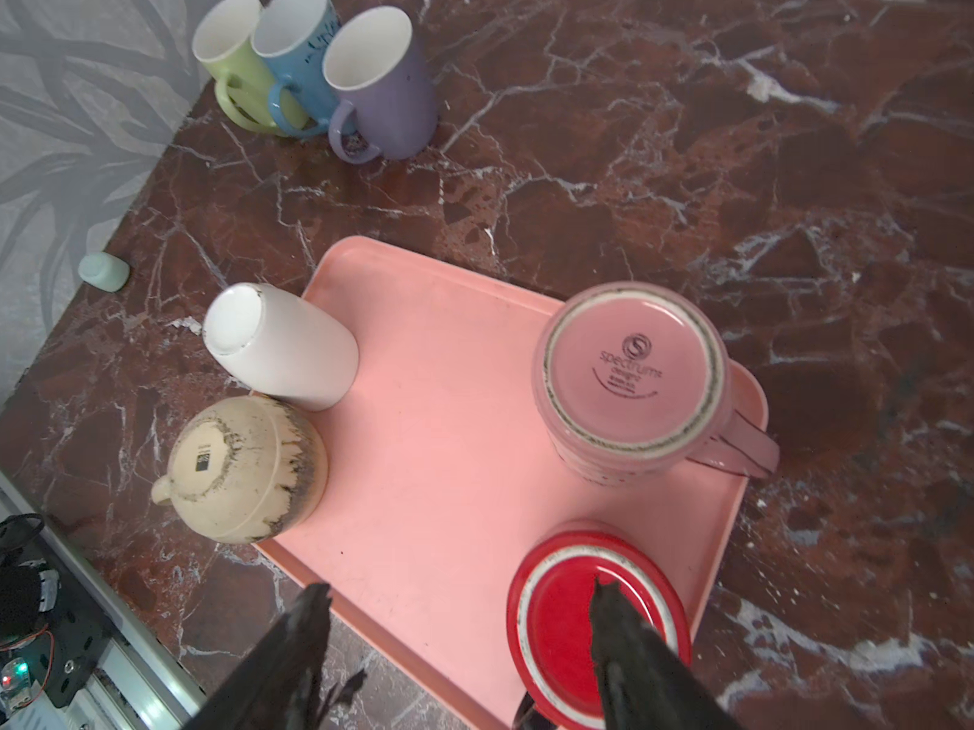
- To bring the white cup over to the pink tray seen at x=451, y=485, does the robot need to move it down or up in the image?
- Down.
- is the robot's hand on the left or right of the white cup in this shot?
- Right.
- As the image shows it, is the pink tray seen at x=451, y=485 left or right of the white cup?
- Right.
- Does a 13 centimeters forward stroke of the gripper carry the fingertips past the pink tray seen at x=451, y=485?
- No.
